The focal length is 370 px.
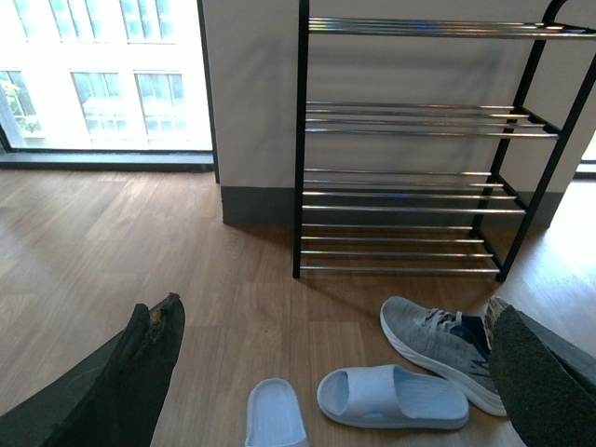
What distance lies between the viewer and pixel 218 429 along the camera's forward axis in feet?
1.874

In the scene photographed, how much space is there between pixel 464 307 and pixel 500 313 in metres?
0.763

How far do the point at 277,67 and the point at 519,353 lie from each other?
2.584 ft

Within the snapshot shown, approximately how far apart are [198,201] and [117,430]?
1137mm

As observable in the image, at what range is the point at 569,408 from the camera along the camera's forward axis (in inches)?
2.78

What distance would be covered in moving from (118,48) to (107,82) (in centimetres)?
15.0

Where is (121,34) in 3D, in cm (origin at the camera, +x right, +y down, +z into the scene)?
(-68.6, -75.0, 143.3)

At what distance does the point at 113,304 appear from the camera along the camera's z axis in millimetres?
779

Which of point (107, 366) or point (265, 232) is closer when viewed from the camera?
point (107, 366)

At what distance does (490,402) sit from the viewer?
594 millimetres

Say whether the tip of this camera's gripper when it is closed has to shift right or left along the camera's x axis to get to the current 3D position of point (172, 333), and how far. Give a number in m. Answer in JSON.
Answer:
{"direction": "left", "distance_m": 0.039}

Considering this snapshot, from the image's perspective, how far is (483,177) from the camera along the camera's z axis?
0.982 metres

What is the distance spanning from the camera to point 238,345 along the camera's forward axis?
0.700 m

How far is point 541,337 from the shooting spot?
0.080 metres

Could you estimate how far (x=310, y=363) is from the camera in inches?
26.38

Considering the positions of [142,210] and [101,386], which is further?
[142,210]

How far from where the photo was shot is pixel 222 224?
104.2cm

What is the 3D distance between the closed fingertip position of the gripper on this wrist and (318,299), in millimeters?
708

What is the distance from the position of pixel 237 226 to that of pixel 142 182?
0.476m

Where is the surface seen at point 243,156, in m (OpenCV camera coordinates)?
(-0.135, -0.176, 0.925)

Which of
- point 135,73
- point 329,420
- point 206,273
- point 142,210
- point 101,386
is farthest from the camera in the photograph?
point 135,73

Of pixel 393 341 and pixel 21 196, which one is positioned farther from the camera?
pixel 21 196

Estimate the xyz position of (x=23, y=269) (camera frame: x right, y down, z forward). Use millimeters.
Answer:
(-656, 101, 881)

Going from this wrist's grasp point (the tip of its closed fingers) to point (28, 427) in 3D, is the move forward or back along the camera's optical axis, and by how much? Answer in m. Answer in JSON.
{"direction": "back", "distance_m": 0.046}

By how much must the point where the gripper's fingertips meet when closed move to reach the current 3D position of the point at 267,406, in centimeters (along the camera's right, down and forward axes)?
(-5.6, 26.1, 48.2)

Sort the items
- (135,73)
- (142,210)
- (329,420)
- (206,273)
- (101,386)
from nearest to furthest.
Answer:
(101,386), (329,420), (206,273), (142,210), (135,73)

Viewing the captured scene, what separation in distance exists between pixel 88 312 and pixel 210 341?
10.90 inches
